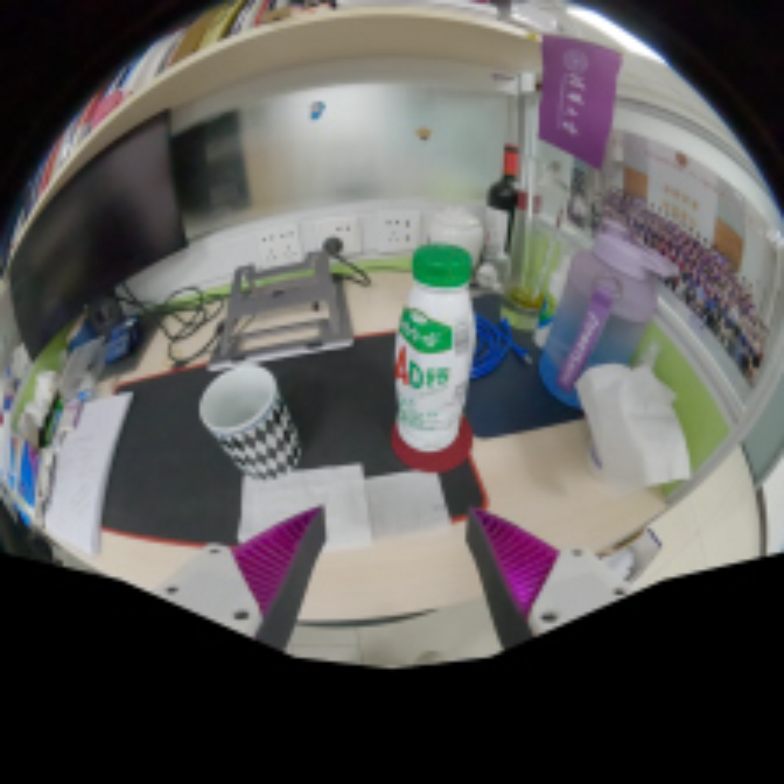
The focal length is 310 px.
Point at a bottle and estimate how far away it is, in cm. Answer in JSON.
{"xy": [435, 337], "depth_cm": 20.8}
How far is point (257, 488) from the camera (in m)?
0.283
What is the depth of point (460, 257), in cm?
18.7
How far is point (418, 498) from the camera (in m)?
0.277
